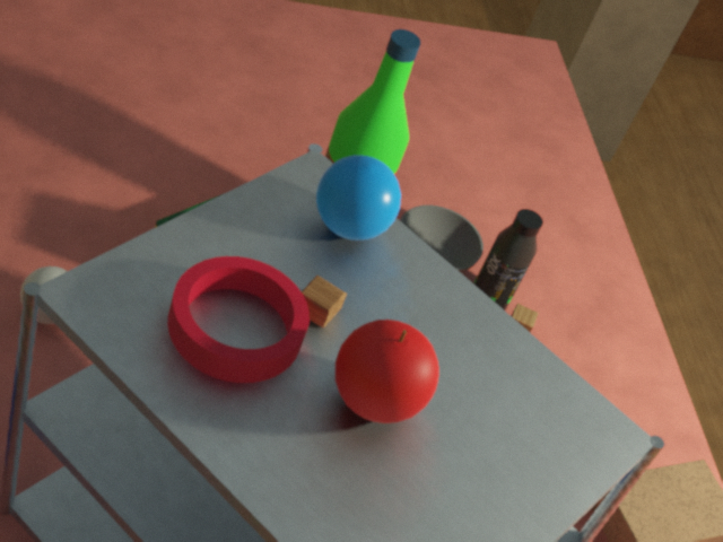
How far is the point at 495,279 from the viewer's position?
135.6 centimetres

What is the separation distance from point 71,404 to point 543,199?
76.4cm

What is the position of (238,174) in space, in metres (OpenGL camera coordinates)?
(-0.142, 0.112, -1.437)

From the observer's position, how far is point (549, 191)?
5.154ft

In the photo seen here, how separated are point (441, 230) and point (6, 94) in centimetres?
52.6

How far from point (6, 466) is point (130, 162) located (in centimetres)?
48.1

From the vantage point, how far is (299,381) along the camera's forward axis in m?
0.88

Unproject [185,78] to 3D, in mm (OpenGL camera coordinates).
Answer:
(-217, 238, -1529)

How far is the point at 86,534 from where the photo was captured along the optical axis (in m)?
1.06

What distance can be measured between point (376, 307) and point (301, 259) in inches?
2.78

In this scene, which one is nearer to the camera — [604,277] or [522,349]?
[522,349]

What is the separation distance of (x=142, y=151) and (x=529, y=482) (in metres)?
0.72

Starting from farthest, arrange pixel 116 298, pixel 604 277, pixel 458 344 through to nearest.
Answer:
pixel 604 277 > pixel 458 344 > pixel 116 298

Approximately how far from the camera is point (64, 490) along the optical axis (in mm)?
1083

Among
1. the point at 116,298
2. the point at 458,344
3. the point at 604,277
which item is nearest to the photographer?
the point at 116,298

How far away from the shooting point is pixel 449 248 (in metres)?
1.44

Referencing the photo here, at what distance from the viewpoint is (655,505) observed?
3.982 feet

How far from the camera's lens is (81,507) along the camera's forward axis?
107.6cm

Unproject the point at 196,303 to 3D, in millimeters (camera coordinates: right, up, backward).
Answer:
(-120, -23, -899)

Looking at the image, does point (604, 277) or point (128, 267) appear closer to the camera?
point (128, 267)

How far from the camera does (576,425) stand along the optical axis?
36.14 inches

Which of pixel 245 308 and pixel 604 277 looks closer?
pixel 245 308

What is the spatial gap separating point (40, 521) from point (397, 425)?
1.205ft
